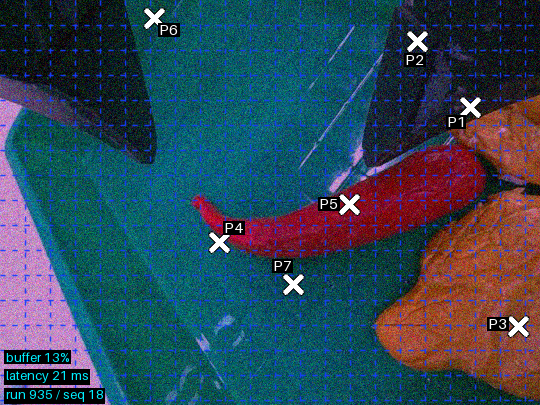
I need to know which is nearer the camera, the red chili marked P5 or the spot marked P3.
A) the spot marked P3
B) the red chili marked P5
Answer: A
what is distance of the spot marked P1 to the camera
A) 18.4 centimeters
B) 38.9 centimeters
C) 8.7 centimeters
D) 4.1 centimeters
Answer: C
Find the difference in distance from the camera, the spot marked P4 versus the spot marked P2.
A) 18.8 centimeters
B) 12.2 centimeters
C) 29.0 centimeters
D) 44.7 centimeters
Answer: B
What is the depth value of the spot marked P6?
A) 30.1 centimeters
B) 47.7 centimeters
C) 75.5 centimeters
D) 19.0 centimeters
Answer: A
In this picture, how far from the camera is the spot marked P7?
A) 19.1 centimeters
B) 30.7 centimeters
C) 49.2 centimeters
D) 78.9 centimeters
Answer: A
